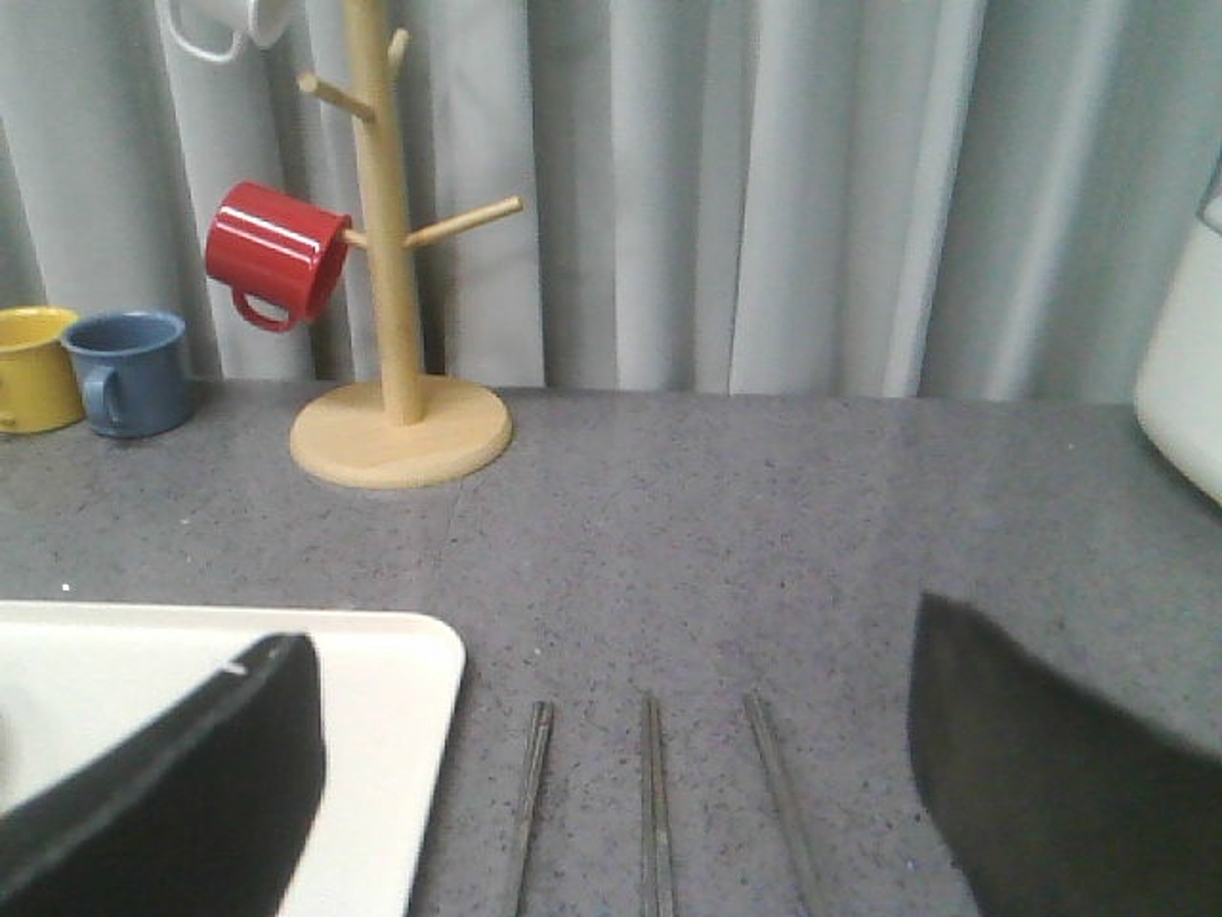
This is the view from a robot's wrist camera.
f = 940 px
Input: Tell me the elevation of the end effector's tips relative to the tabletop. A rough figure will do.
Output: 23 centimetres
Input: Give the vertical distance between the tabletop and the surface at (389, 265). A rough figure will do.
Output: 12 centimetres
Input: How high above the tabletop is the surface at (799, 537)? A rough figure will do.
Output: 0 centimetres
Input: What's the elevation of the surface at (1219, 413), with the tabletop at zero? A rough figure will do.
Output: 7 centimetres
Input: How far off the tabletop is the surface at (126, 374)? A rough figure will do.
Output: 5 centimetres
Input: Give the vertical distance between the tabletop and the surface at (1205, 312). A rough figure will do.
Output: 11 centimetres
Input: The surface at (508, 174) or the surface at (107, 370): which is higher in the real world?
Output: The surface at (508, 174)
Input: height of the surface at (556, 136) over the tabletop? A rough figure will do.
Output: 18 centimetres
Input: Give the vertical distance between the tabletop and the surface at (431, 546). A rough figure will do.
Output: 0 centimetres
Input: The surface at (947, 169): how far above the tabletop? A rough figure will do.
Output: 17 centimetres
